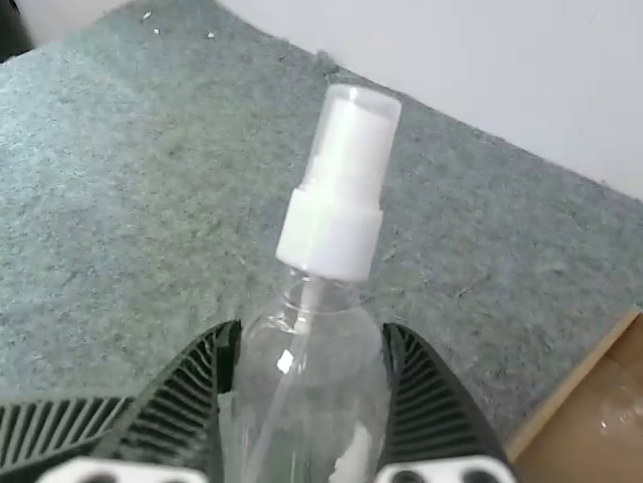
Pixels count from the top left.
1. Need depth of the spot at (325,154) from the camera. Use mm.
115 mm
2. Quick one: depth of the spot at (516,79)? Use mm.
459 mm
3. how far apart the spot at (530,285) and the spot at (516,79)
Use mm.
212 mm
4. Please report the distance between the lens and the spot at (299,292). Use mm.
121 mm
